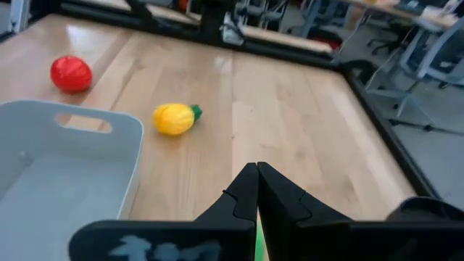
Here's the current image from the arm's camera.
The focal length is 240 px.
Question: Where would you grab the tupperware, its left or right side, to pull it in toward the middle of the image?
Answer: right

Question: Which sideways direction, right or left, would bring the gripper nearer to the tupperware as the camera sees it?
Answer: left

